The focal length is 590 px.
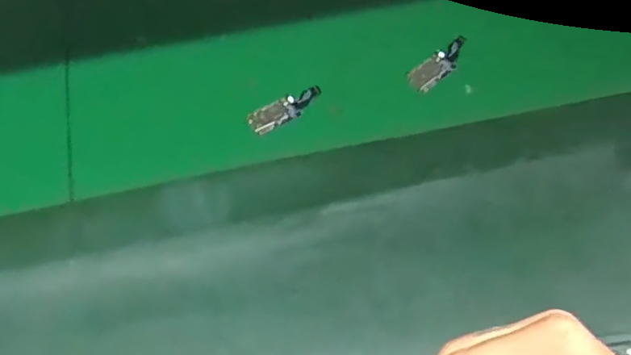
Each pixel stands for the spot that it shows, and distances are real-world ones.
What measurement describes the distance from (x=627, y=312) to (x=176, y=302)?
0.283 metres

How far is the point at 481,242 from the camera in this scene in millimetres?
388

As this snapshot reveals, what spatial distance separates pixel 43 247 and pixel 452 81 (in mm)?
315

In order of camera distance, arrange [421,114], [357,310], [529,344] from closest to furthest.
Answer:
[529,344] → [357,310] → [421,114]

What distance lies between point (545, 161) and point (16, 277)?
366 mm

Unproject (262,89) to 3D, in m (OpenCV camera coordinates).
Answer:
(-0.041, -0.068, 0.453)

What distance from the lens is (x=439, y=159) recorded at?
42.0 cm

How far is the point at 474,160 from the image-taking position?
1.375 feet

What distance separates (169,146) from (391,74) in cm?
17.8

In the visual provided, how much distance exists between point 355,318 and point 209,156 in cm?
15.9

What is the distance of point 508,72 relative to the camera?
456 mm

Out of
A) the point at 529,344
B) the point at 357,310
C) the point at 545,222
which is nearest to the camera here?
the point at 529,344

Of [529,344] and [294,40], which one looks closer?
[529,344]

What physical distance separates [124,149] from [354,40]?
0.651 feet

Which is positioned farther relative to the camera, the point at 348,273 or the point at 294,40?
the point at 294,40

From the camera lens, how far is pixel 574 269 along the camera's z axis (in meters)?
0.385

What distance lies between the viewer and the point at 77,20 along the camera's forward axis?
0.553m

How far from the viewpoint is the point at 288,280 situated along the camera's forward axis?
1.226ft

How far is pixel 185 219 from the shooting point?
39.3cm

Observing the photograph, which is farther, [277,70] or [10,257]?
[277,70]

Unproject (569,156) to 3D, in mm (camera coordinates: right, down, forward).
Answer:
(180, -15, 419)

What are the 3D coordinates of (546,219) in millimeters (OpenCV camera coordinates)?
(157, 28, 400)

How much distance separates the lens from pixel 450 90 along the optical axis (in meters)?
0.450
